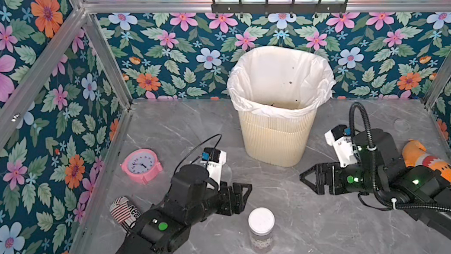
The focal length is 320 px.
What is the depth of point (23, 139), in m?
0.755
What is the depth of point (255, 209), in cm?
77.1
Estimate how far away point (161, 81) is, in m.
1.192
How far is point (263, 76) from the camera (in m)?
0.987
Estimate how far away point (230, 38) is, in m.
1.054
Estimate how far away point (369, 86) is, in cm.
122.1
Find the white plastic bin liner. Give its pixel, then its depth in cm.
(279, 81), 99.3 cm
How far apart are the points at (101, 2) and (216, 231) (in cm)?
76.0
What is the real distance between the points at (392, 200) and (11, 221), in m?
0.817
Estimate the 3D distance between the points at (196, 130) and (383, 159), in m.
0.739
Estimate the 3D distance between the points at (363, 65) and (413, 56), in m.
0.168
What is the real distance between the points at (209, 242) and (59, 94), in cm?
58.8
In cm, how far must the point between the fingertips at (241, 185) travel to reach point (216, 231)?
21.4
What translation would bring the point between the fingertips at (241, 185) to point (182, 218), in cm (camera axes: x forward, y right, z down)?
-19.8, -9.6, 2.4
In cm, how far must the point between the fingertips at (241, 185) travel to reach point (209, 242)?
23.1
